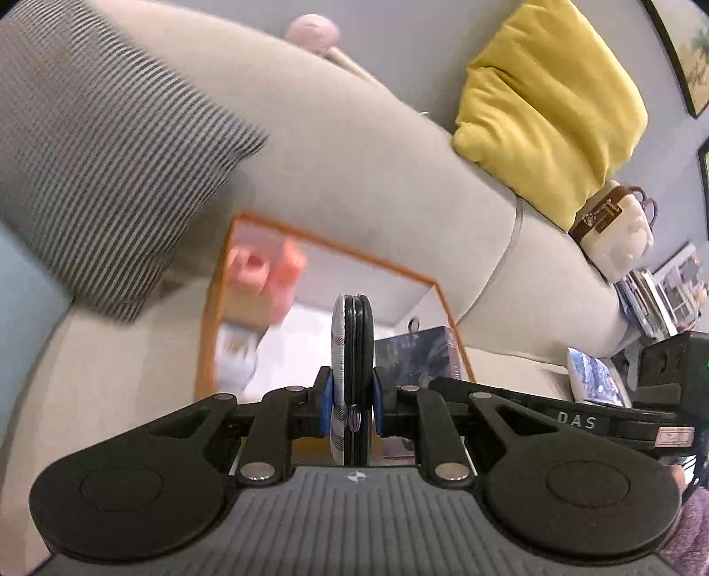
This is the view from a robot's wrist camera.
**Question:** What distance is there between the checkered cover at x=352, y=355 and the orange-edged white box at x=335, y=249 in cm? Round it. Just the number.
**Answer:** 25

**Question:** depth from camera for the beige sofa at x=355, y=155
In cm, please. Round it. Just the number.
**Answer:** 36

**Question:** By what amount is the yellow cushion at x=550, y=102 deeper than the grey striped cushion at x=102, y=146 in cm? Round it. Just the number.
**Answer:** 20

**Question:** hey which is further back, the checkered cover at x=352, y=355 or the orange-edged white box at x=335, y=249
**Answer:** orange-edged white box

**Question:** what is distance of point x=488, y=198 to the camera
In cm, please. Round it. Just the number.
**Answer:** 47

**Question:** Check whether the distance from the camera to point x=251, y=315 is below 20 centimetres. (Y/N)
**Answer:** N

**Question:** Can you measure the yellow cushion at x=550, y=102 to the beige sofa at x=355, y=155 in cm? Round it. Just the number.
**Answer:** 35

